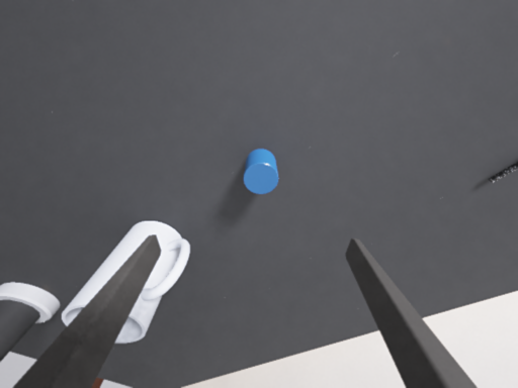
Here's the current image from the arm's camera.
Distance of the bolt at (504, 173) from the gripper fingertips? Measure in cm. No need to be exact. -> I'd put it at 28 centimetres.
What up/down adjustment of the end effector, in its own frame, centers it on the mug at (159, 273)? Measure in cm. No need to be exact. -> A correction of 11 centimetres down.
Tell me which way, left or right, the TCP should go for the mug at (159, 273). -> Left.
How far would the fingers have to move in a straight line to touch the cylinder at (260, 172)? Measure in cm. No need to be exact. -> Estimated at 9 centimetres.
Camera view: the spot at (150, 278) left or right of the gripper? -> I'd say left.
